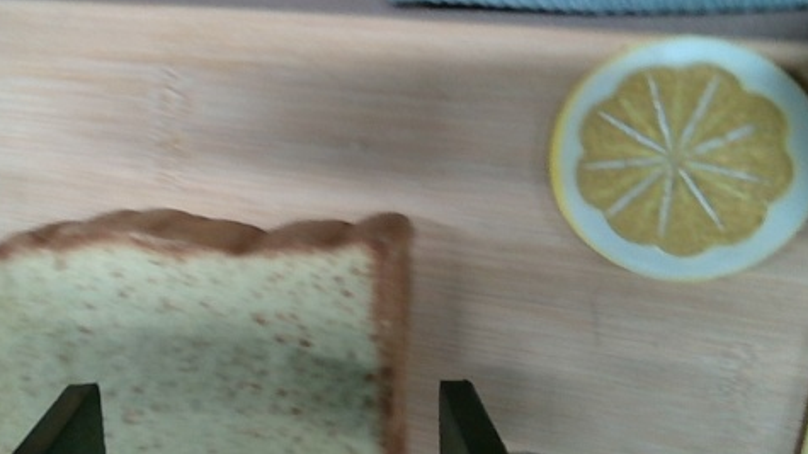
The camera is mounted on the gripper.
I'd like to know the vertical offset, gripper frame, from my fingers' line to the lemon slice. In cm, please. Tell me briefly.
Answer: Target offset 6.2 centimetres up.
I'm teleoperating. How do I nudge the gripper in its own frame to get to the cutting board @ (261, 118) in cm? Answer in a sentence.
Answer: Head 0.4 centimetres left, 6.8 centimetres up and 3.1 centimetres forward.
By how much, and which way, is the lemon slice off to the side of the gripper in cm? Tell me briefly.
Answer: Roughly 9.8 centimetres right.
How far does the lemon slice lie from the point of view of this shot in cm? Answer in a sentence.
Answer: The depth is 15.4 centimetres.
